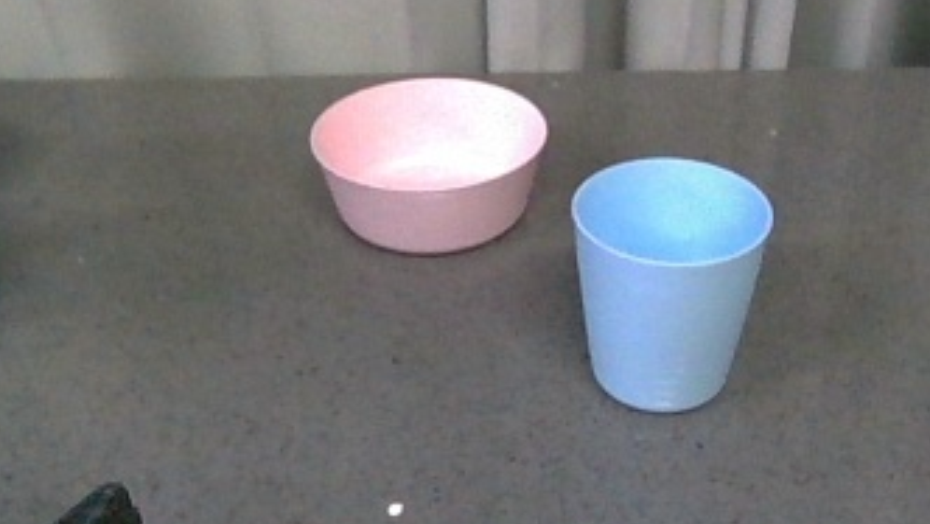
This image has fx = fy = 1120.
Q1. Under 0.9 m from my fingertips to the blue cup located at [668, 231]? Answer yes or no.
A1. yes

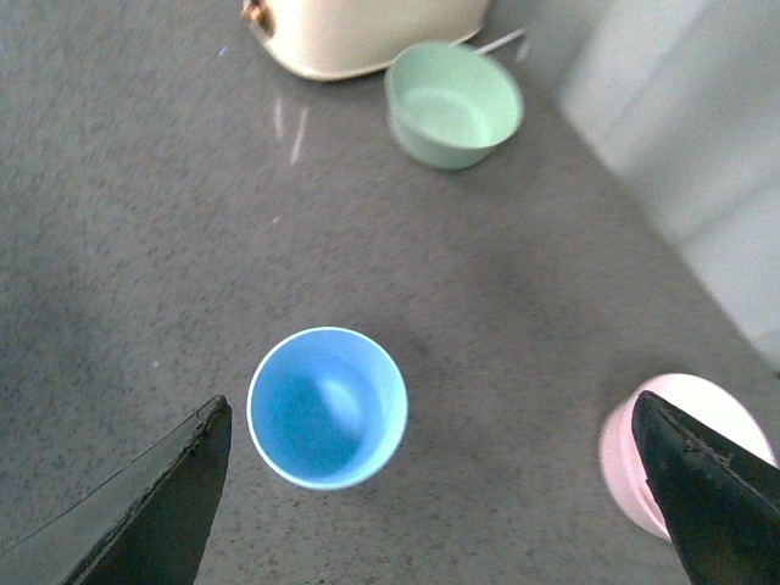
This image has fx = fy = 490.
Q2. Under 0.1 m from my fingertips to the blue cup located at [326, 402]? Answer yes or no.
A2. no

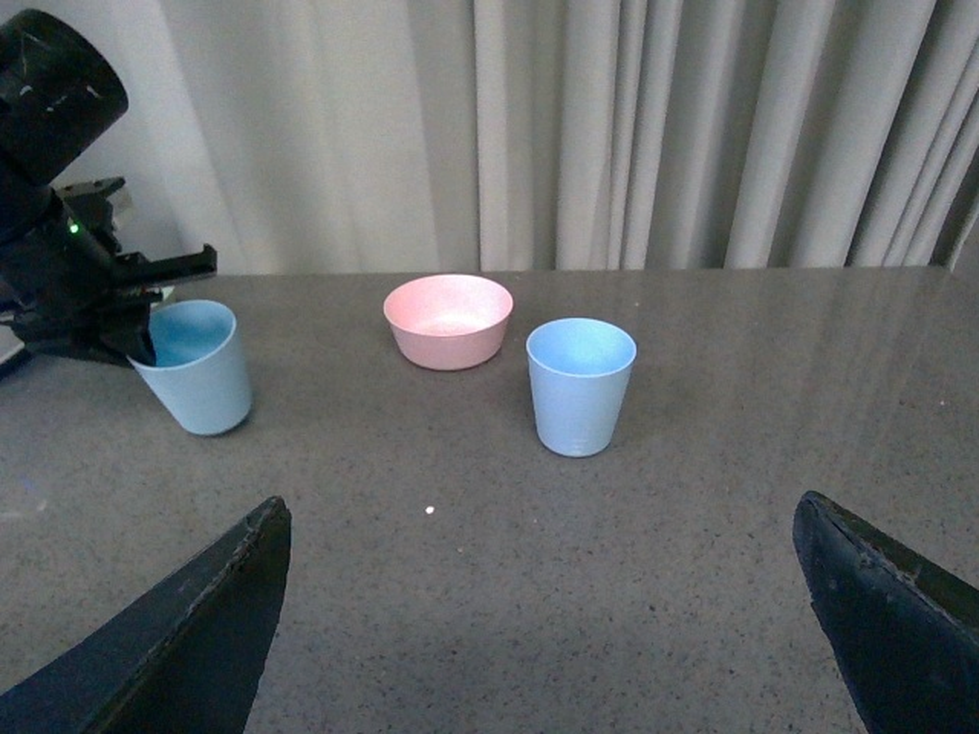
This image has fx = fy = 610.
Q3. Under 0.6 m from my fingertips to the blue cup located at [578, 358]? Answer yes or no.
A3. yes

